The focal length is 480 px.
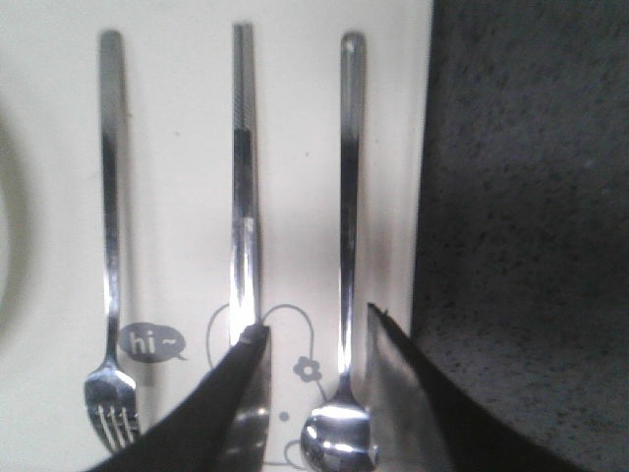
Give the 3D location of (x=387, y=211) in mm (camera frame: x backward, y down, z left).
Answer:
(-194, -5, -31)

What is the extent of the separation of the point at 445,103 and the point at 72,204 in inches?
6.46

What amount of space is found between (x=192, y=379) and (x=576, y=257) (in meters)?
0.165

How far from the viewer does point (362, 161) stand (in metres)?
0.194

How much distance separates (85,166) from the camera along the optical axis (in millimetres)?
212

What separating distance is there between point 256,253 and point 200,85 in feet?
0.240

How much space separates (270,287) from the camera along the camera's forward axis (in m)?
0.204

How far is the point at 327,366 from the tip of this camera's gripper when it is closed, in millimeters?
91

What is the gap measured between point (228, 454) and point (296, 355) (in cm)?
13.8

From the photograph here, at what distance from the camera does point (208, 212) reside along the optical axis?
20.6cm

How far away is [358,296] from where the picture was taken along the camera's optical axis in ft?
0.651

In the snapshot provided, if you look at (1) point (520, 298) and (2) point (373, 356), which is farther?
(1) point (520, 298)

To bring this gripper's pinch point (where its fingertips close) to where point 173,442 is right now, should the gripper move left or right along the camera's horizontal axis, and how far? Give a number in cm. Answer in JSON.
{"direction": "left", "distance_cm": 2.2}

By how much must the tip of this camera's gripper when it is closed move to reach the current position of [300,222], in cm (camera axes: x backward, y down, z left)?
(-8.4, -3.3, 0.8)

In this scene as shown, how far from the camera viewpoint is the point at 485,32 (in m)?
0.183

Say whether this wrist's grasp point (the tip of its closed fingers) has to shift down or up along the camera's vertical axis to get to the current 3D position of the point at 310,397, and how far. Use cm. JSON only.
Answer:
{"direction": "down", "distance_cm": 4.1}

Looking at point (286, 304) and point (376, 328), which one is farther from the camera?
point (286, 304)

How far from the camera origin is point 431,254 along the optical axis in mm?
194

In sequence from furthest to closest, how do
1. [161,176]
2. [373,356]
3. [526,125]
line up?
[161,176] > [526,125] > [373,356]

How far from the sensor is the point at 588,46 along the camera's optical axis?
17.8cm

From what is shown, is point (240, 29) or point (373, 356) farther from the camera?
point (240, 29)

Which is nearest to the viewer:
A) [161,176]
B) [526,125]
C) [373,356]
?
[373,356]

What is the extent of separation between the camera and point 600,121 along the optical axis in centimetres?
18.0

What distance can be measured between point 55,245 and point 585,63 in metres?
0.229

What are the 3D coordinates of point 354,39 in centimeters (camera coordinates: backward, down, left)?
(-18.9, -7.2, -1.7)

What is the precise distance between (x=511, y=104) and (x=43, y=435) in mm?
249

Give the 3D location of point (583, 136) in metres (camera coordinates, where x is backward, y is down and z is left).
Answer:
(-0.182, -0.033, -0.101)
